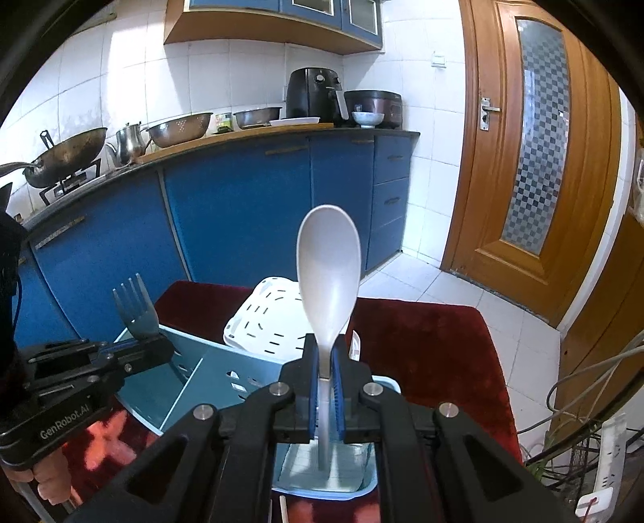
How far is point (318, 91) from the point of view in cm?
81.4

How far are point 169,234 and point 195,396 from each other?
20.35 inches

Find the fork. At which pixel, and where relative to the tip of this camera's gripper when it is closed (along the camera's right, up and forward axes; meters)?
(135, 310), offset (-0.121, 0.017, -0.005)

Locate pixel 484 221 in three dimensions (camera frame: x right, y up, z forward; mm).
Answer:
(866, 316, 1098)

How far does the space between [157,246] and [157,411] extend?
1.577ft

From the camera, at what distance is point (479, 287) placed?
4.154 feet

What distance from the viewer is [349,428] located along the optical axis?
0.216 feet

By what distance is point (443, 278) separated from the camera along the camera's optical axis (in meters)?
1.359

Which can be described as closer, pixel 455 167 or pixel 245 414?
pixel 245 414

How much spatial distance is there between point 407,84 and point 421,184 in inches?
24.23

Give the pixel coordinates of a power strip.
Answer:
(600, 499)

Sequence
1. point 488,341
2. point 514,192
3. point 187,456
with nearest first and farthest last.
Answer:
1. point 187,456
2. point 488,341
3. point 514,192

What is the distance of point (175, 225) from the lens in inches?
20.56

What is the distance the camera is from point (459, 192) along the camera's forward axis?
1.123 meters

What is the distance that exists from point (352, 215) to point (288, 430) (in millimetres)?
1040

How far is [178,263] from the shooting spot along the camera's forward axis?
572 mm

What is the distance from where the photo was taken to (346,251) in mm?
99

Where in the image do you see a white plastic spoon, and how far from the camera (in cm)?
(328, 282), 10.3 cm

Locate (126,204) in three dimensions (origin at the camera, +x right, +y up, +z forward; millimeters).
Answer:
(-439, 169, 406)

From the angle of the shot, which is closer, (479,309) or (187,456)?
(187,456)
